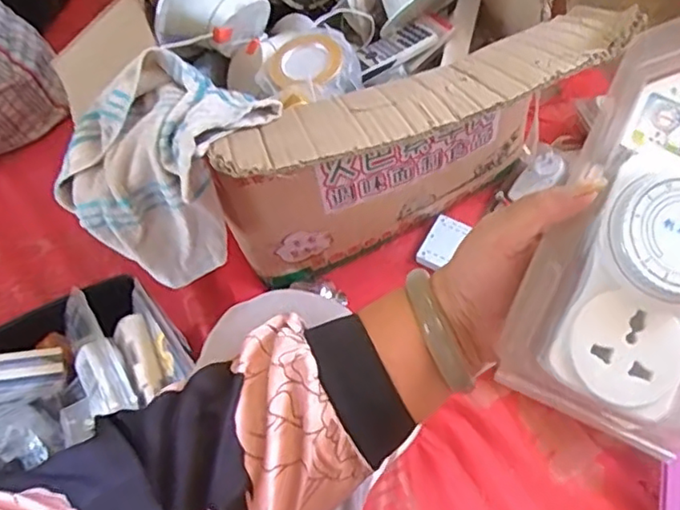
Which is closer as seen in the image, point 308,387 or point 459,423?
point 308,387

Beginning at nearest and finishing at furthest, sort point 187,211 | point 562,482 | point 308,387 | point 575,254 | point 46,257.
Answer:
point 575,254 → point 308,387 → point 187,211 → point 562,482 → point 46,257

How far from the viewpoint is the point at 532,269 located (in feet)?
0.989

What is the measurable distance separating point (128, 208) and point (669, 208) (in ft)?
1.851

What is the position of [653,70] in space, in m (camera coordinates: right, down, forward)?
(0.159, -0.094, 0.292)

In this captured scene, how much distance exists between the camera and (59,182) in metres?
0.716

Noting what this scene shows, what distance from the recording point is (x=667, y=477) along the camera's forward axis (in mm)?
722

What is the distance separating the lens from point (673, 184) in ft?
0.885

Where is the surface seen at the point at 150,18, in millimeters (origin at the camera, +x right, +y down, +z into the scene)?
(-257, -323, 837)

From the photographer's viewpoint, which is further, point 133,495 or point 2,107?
point 2,107

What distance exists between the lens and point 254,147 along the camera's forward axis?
0.587m

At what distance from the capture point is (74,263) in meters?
1.058

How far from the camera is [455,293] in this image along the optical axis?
32.7 centimetres

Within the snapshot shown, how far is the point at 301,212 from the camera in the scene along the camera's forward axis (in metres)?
0.797

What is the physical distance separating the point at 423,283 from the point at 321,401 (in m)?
0.088

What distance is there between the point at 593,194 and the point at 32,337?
29.24 inches

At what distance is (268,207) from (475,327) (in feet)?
1.613

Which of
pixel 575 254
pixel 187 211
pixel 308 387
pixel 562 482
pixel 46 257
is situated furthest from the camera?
pixel 46 257

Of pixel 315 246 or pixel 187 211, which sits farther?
pixel 315 246

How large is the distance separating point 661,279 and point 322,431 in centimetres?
18.0

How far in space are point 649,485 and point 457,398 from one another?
262 millimetres

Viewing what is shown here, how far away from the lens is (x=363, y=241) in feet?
3.000

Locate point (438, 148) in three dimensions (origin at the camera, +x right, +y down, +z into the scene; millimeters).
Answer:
(130, -140, 788)
